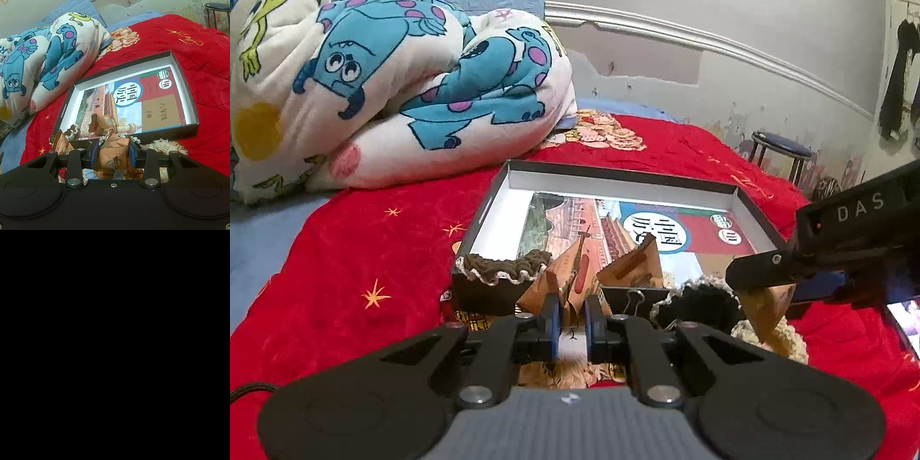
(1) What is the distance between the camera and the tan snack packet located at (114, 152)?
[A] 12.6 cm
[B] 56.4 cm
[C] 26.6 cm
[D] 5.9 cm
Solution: [A] 12.6 cm
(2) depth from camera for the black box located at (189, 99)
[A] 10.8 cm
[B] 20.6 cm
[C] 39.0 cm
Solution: [B] 20.6 cm
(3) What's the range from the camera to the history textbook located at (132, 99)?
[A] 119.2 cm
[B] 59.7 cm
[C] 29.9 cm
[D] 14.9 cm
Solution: [C] 29.9 cm
